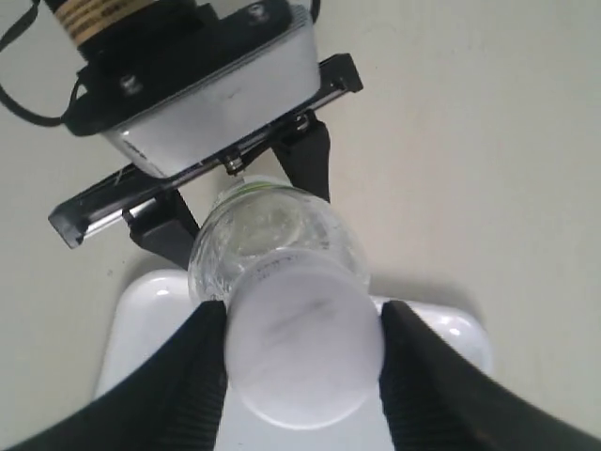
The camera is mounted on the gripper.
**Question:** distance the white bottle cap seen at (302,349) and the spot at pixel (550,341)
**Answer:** 321 millimeters

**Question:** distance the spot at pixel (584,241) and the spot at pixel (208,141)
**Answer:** 341 millimeters

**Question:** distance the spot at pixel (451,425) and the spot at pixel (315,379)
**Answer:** 27 millimeters

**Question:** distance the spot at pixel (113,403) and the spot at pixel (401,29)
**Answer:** 390 millimeters

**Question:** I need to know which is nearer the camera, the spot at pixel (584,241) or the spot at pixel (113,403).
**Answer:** the spot at pixel (113,403)

